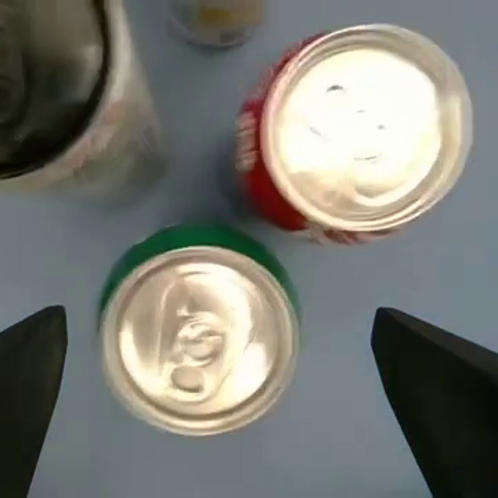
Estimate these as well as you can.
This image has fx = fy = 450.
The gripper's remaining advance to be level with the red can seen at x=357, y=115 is 1.1 in.
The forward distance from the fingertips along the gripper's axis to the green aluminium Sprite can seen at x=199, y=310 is 0.5 in.
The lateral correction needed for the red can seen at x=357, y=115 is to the right.
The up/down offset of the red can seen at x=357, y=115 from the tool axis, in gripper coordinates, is 1.9 in up.
